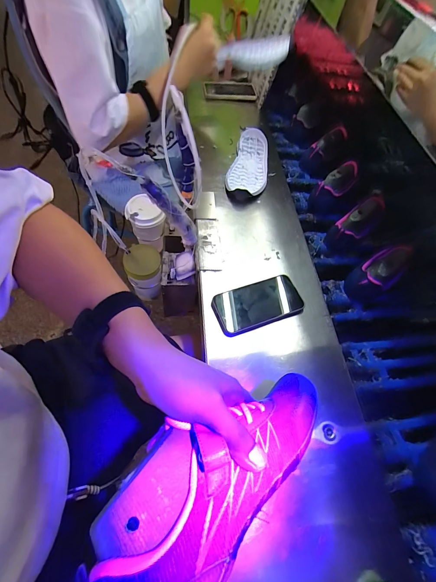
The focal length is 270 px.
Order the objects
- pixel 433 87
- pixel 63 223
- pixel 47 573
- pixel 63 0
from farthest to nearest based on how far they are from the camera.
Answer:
pixel 433 87 > pixel 63 0 > pixel 47 573 > pixel 63 223

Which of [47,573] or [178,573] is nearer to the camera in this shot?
[178,573]

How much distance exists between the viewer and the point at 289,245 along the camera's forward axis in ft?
1.97

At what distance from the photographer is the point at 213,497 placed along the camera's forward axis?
0.637 feet

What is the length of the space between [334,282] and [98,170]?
0.67 m

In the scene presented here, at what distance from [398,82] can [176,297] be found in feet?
2.61

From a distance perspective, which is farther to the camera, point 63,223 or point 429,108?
point 429,108

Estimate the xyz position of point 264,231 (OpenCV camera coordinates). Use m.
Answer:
(0.103, -0.134, 0.605)

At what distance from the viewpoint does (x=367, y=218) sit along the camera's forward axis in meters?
0.59

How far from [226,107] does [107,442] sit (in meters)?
1.01

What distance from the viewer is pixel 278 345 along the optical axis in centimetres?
49.9

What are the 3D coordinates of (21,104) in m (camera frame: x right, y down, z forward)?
(-0.589, -0.558, 0.807)

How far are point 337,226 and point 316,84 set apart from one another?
584 millimetres

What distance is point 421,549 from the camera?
14.97 inches

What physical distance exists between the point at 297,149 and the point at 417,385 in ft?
2.47

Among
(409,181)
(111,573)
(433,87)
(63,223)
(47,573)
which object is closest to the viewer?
(111,573)

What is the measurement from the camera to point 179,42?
1.673 feet

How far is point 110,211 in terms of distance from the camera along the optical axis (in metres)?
0.86

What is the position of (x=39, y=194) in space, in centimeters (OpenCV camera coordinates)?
(-18.2, -9.8, 27.5)

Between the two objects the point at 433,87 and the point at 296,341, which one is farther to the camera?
the point at 433,87

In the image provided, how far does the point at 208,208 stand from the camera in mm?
613

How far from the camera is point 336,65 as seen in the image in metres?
1.28

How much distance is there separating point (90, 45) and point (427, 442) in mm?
910
